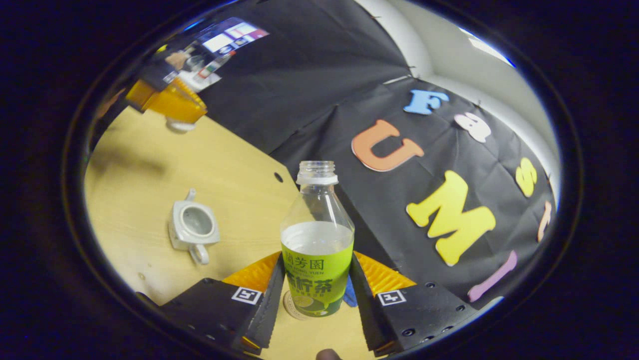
- Tell me the distance between point (430,269) and point (353,167). (Unit: millimetres) Use a full sentence.
- The segment joining point (430,269) and point (353,167) has a length of 623 millimeters.
- Please report the distance between the lens and the open teapot at (193,225). (Unit: millimetres) Use a full sentence.
- The camera is separated from the open teapot at (193,225) by 159 millimeters.
- What is the depth value of point (309,294)? (Unit: millimetres) Tell me briefly.
- In camera coordinates, point (309,294) has a depth of 108 millimeters.
- which one closer to camera, point (212,168) or point (353,167)? Use a full sentence.
- Between point (212,168) and point (353,167), the one more in the foreground is point (212,168).
- Tell me the distance from the camera to point (430,269). (Unit: millimetres) Use a full sentence.
- The distance from the camera to point (430,269) comes out to 413 millimeters.
- Which has the larger distance to the camera, point (398,239) or point (213,96)? Use a full sentence.
- Of point (398,239) and point (213,96), the more remote from the camera is point (213,96).
